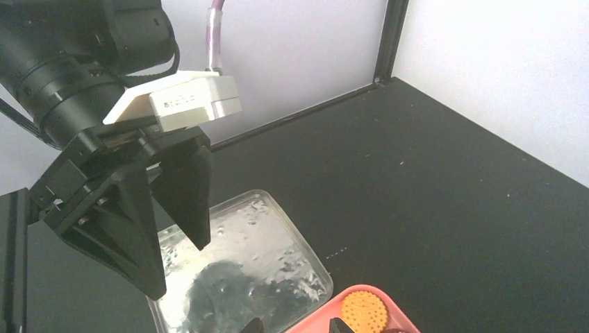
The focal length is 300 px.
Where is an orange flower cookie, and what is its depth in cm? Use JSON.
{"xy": [364, 313], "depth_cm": 30.2}
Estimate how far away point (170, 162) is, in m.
0.24
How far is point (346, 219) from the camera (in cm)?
40.0
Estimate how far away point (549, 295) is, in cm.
32.7
